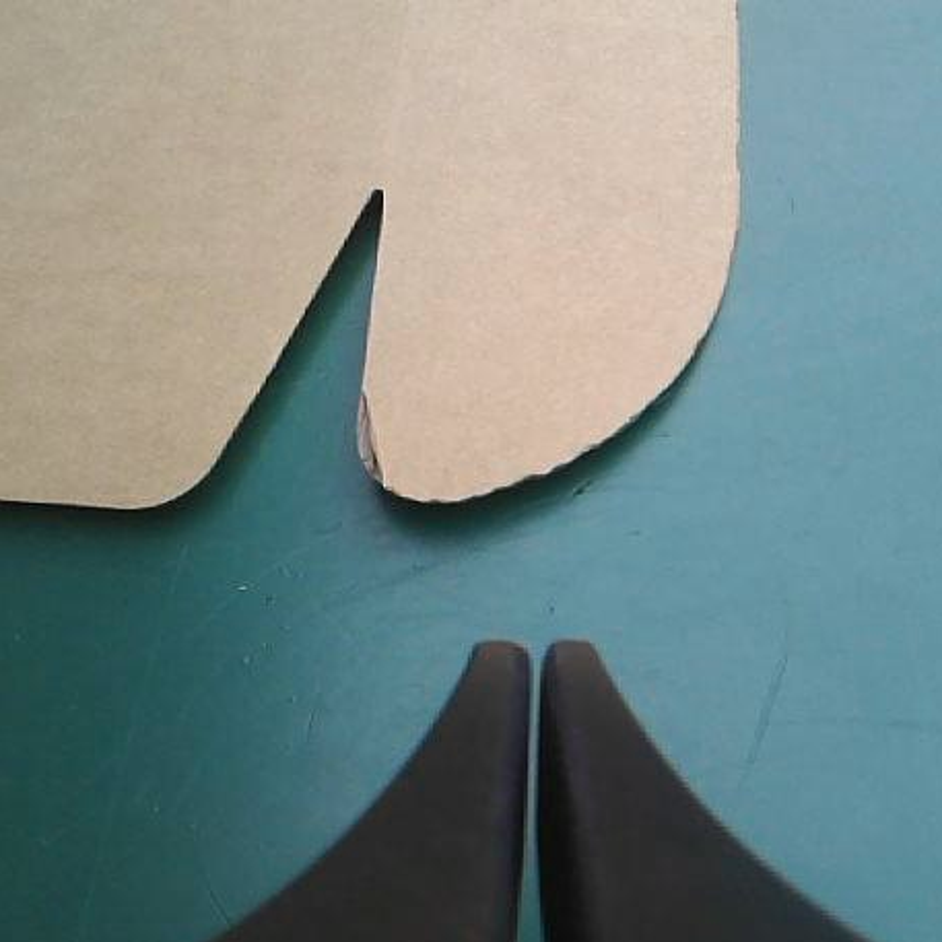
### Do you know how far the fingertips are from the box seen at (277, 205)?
7 inches

